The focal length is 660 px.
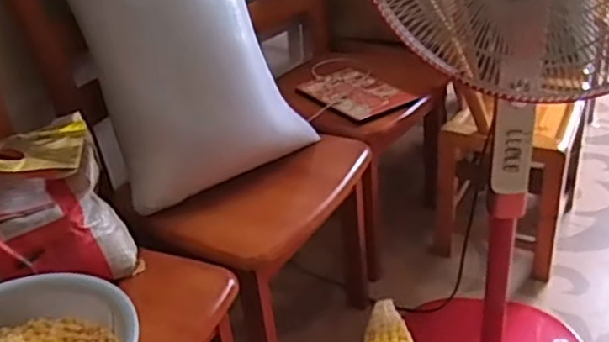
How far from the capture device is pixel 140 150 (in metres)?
1.148

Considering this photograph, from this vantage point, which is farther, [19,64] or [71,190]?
[19,64]

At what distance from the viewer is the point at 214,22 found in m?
1.116

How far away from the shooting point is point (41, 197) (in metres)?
1.004

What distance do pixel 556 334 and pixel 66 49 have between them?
1.086 m

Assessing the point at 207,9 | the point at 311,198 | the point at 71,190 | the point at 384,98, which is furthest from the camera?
the point at 384,98

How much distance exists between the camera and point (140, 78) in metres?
1.109

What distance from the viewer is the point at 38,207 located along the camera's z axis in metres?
0.986

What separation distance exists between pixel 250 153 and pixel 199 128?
105 millimetres

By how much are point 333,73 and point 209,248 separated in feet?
2.042

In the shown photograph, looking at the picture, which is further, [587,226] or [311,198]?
[587,226]

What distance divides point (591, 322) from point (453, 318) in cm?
32.4

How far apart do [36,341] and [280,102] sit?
0.586 meters

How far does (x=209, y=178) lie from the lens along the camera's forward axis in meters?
1.170

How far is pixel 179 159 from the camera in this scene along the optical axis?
113.8 centimetres

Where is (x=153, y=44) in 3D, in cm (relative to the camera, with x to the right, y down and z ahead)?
(-24.6, -20.7, 109.1)

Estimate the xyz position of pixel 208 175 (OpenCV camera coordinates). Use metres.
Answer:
(-0.167, 0.007, 1.164)

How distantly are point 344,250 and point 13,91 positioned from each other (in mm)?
761

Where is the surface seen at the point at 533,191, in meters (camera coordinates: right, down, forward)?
(0.514, 0.045, 1.447)

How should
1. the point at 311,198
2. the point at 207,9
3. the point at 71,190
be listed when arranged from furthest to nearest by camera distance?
the point at 311,198 → the point at 207,9 → the point at 71,190

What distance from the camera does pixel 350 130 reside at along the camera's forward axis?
1370 millimetres

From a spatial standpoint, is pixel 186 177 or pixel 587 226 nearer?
pixel 186 177

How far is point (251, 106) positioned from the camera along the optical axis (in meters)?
1.171
